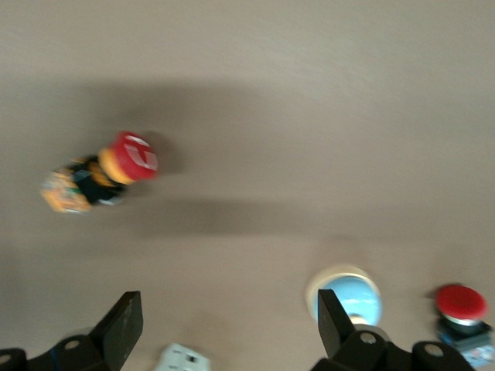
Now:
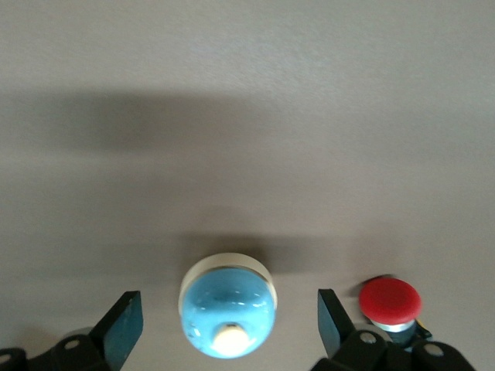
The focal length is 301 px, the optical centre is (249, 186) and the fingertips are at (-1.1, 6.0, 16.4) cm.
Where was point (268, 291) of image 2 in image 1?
[373, 291]
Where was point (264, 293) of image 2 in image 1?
[370, 293]
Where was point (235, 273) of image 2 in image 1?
[350, 279]
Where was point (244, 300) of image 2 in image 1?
[360, 297]
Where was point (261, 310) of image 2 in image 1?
[370, 304]
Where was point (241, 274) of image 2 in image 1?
[353, 280]
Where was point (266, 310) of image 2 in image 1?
[373, 304]
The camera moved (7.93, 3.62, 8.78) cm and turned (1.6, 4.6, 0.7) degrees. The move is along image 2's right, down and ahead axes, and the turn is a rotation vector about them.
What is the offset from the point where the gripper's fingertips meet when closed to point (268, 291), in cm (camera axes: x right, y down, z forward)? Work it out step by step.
In image 1: (373, 291)
Lens distortion: small
Without the rotation = (373, 291) rotated by (-1.6, -4.6, -0.7) degrees = (348, 296)
Disparity in x = 348 - 268 = 80 px
Pixels from centre = 348 - 249 = 99 px
Depth = (focal length × move right - pixels from centre × move ahead) / disparity = (301 × 7.93 - 99 × 8.78) / 80 = (2386.93 - 869.22) / 80 = 1517.71 / 80 = 19.0 cm
Right of the camera = (x - centre x) × depth / focal length = (268 - 249) × 19.0 / 301 = 1.2 cm
Down from the camera = (y - centre y) × depth / focal length = (291 - 186) × 19.0 / 301 = 6.6 cm
From the fingertips = (right, down, depth) - fingertips = (1.2, 6.6, 19.0) - (-1.1, 6.0, 16.4) = (2.3, 0.6, 2.6) cm
Would the fingertips close on that exact spot? no
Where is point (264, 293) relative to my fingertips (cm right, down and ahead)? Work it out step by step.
In image 1: (370, 293)
Lens distortion: small
Without the rotation = (370, 293) rotated by (-1.6, -4.6, -0.7) degrees = (345, 298)
Disparity in x = 345 - 264 = 81 px
Pixels from centre = 345 - 249 = 96 px
Depth = (focal length × move right - pixels from centre × move ahead) / disparity = (301 × 7.93 - 96 × 8.78) / 81 = (2386.93 - 842.88) / 81 = 1544.05 / 81 = 19.1 cm
Right of the camera = (x - centre x) × depth / focal length = (264 - 249) × 19.1 / 301 = 1.0 cm
Down from the camera = (y - centre y) × depth / focal length = (293 - 186) × 19.1 / 301 = 6.8 cm
From the fingertips = (right, down, depth) - fingertips = (1.0, 6.8, 19.1) - (-1.1, 6.0, 16.4) = (2.1, 0.8, 2.7) cm
Would the fingertips close on that exact spot? no
